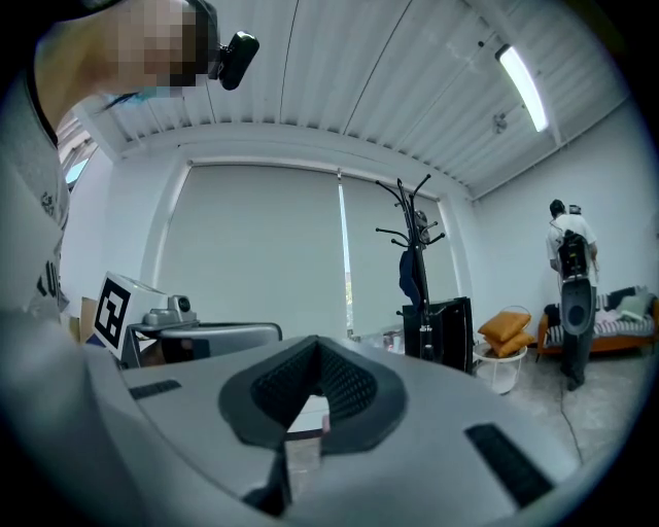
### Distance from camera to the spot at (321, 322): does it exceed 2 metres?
no

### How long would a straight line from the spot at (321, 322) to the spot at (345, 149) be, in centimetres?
181.1 centimetres

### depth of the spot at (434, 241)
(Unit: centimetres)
59.7 centimetres

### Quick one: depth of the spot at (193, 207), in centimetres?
117.4 centimetres

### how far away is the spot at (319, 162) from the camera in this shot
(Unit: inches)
60.5 inches

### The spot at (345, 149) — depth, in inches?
59.7 inches

